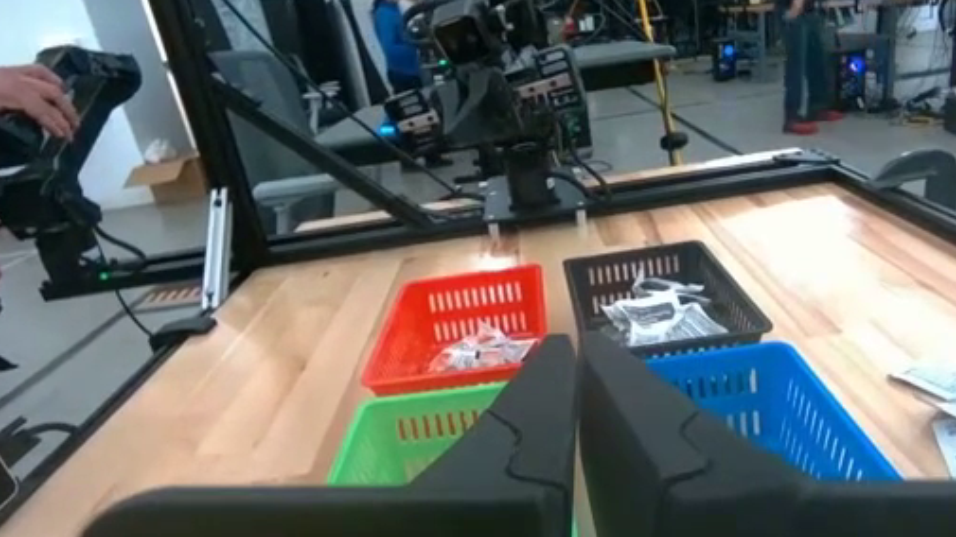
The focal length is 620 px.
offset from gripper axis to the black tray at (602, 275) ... right 54 millimeters / down 133 millimeters
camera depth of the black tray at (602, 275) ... 487 millimeters
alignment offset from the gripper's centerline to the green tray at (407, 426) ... left 73 millimeters / down 154 millimeters
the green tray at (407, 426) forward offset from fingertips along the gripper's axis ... 188 millimeters
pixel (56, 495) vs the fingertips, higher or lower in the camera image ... lower
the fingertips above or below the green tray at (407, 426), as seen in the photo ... above
